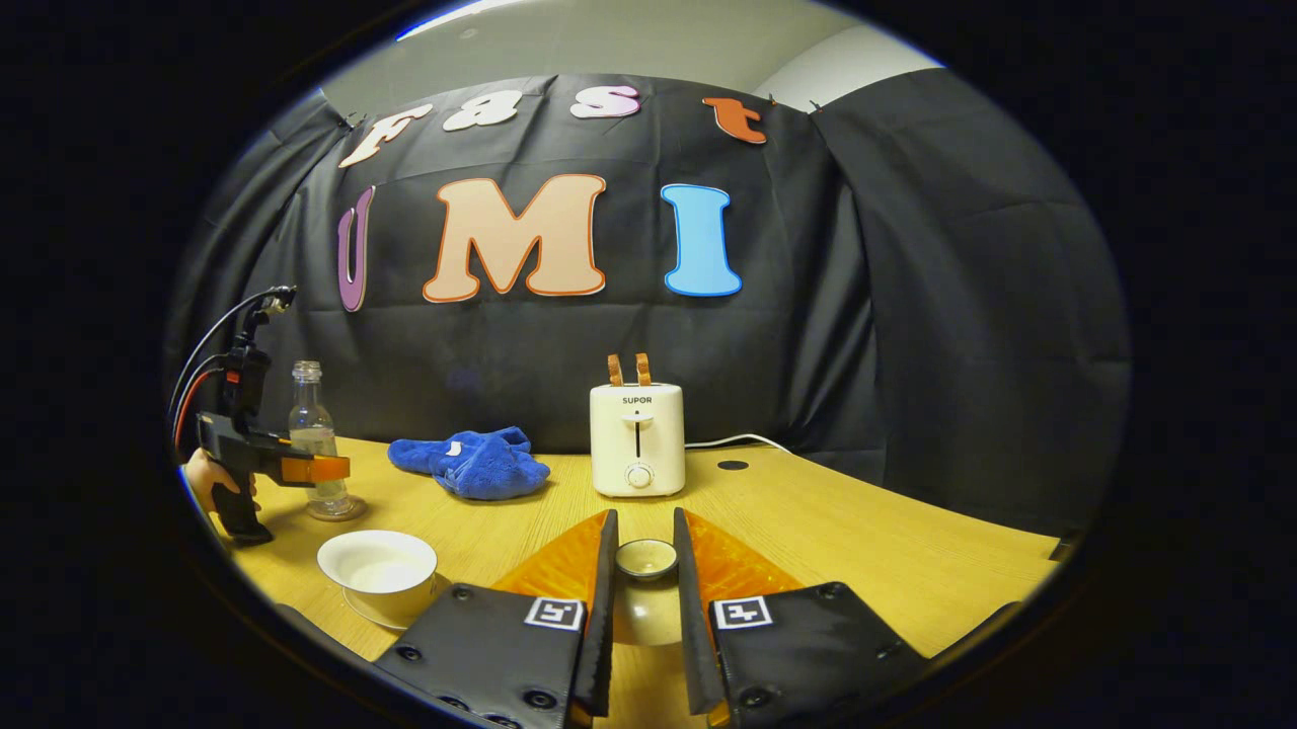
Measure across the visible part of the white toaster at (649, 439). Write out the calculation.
Actual span ~ 12.7 cm
Edges: (590, 441), (682, 438)
Apparent span = sqrt((682 - 590)**2 + (441 - 438)**2) = 92 px
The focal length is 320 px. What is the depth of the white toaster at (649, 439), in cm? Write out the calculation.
Depth = focal length * actual span / apparent span = 320 * 12.7 / 92 = 44.2 cm
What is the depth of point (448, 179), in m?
0.53
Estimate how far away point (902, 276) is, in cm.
48.3
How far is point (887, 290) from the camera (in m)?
0.53
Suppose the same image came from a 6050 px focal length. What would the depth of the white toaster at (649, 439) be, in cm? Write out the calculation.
Depth = focal length * actual span / apparent span = 6050 * 12.7 / 92 = 835.2 cm
